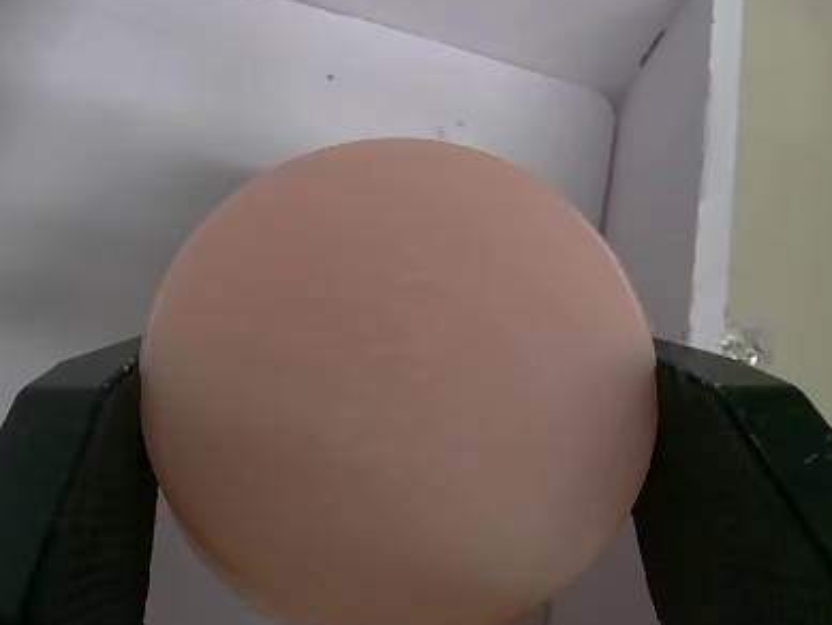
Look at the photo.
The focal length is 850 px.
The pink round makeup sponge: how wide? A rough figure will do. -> Roughly 5cm.
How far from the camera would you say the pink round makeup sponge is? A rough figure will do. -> It's roughly 9cm from the lens.
